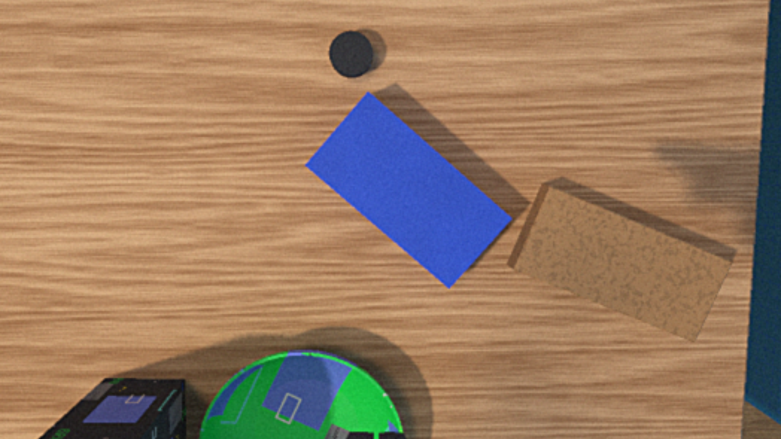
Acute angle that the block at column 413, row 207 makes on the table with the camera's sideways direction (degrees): 41
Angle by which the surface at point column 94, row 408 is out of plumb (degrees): 0
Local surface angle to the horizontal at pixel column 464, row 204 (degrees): 0
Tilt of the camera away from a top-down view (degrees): 7
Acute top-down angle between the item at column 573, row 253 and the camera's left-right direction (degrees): 22
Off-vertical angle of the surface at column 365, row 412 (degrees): 59
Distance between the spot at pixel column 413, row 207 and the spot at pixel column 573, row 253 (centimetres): 8
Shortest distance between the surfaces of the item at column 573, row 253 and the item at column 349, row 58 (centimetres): 11
